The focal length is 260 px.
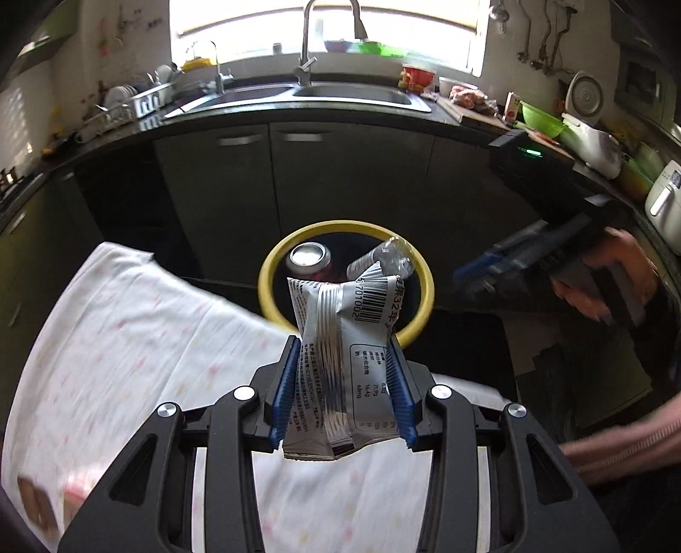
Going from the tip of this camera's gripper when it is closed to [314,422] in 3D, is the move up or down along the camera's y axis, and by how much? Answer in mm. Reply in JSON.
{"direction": "down", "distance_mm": 26}

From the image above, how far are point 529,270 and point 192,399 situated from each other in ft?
0.931

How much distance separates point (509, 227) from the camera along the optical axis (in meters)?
0.681

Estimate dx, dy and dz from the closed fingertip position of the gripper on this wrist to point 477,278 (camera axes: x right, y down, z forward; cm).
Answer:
(10.7, -3.6, 4.9)

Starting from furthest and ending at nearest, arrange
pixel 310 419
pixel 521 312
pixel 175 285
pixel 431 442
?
pixel 521 312
pixel 175 285
pixel 310 419
pixel 431 442

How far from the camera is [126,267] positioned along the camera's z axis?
0.279 meters

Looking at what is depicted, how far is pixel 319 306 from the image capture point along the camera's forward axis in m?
0.105

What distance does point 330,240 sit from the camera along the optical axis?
425 mm

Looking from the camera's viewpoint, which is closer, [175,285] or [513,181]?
[513,181]

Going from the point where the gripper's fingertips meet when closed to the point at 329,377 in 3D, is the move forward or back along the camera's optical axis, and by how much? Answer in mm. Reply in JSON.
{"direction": "back", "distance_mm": 31}

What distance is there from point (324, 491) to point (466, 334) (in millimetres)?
1036

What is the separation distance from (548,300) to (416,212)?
37.92 inches

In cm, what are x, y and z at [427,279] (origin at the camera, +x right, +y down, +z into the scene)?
(12.4, -0.1, 34.6)

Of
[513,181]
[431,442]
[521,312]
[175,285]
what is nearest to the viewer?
[431,442]

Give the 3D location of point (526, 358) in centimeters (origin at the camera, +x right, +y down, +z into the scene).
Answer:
(88.3, 36.4, 94.8)

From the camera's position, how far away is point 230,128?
0.553m

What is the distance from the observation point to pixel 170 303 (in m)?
0.252

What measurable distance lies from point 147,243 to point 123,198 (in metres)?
0.247

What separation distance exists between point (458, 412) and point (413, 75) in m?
1.057

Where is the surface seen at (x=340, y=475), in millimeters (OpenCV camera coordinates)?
(3, 149, 159)

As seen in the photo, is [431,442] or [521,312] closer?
[431,442]

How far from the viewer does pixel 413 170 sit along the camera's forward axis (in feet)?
1.992

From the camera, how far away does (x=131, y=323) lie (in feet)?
0.751

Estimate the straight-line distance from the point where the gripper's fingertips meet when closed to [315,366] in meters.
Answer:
0.032

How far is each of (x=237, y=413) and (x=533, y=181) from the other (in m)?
0.222

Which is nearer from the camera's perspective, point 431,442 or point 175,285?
point 431,442

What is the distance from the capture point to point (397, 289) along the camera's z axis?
105 millimetres
